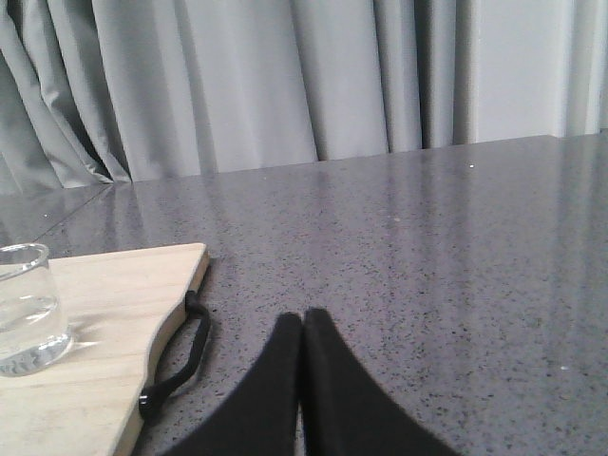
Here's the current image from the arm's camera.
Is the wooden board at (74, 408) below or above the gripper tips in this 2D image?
Below.
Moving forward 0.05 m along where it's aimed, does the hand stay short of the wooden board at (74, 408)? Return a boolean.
True
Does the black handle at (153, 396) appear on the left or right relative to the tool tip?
Left.
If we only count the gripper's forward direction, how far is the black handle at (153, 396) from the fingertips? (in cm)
9.3 cm.
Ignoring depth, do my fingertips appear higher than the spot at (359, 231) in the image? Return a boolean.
False.
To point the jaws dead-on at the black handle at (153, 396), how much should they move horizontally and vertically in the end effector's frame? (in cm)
Left: 7.8 cm, down: 9.7 cm.
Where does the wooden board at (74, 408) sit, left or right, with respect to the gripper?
Left.
